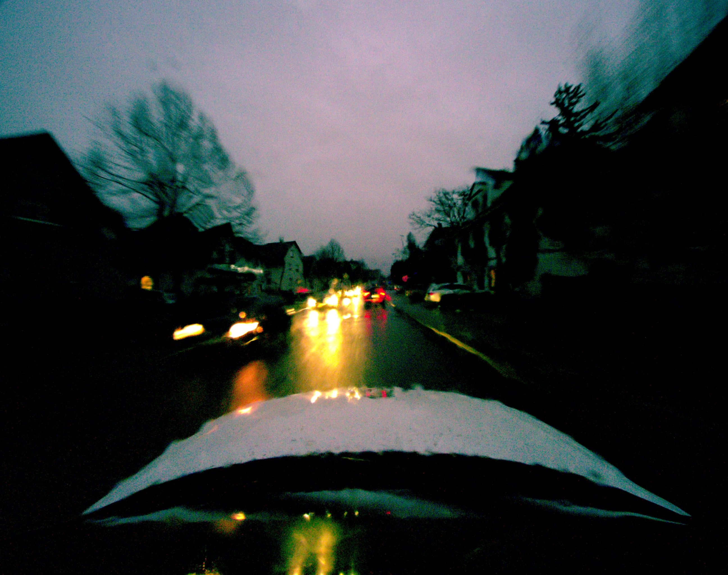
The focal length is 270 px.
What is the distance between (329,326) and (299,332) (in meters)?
1.51

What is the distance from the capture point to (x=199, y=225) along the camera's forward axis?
11.6 m

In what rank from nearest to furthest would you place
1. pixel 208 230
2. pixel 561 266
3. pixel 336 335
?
pixel 336 335
pixel 208 230
pixel 561 266

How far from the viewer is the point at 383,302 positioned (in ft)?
69.3

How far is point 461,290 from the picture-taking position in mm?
18101

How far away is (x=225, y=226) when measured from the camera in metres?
11.8

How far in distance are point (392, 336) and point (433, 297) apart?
10668 mm

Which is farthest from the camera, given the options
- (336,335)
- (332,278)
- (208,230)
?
(332,278)

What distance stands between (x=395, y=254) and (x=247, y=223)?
84.3 ft

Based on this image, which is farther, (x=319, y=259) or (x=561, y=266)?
(x=319, y=259)

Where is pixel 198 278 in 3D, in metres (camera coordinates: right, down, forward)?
(-15.69, -0.68, 25.10)

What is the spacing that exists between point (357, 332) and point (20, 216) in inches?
619

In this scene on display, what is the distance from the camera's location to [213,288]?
85.4 feet

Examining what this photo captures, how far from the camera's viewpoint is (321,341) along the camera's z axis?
781 cm

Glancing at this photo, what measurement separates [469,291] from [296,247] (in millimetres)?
42089

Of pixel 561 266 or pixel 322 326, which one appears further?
pixel 561 266

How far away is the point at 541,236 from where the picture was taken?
1618cm

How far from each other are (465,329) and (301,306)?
1762 cm

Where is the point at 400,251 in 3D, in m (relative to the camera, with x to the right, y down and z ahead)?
(4.24, -4.62, 36.84)

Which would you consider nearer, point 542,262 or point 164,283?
point 542,262

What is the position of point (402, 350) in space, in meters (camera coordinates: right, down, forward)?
(0.80, 1.54, 6.59)

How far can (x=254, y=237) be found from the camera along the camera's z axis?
12.3 meters

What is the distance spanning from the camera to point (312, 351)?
6.81m
